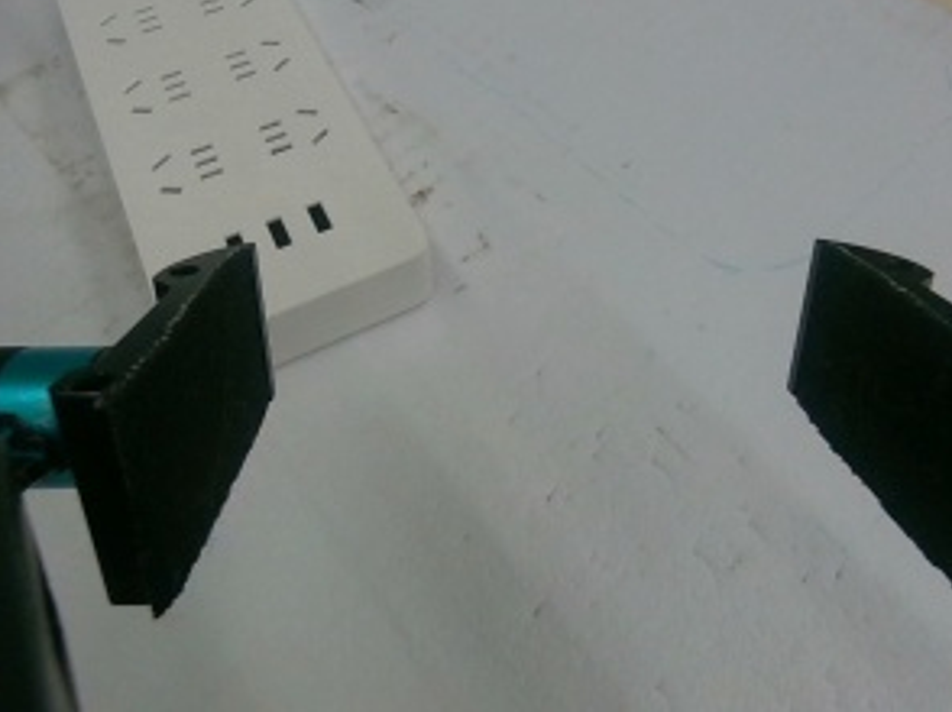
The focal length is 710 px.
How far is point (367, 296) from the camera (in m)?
0.23
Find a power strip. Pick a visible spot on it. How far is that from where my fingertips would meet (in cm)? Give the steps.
Where the fingertips would meet: at (530, 363), depth ~ 11.2 cm
Power strip: at (244, 153), depth ~ 24.3 cm
Ahead = object depth - fingertip depth = 24.3 - 11.2 = 13.1 cm
Right of the fingertips ~ -8.9 cm
Down from the fingertips ~ -6.5 cm
Straight-line distance = sqrt(ahead**2 + right**2 + down**2) = sqrt(13.1**2 + (-8.9)**2 + (-6.5)**2) = 17.1 cm
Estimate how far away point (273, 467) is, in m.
0.22
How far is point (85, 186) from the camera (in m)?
0.27
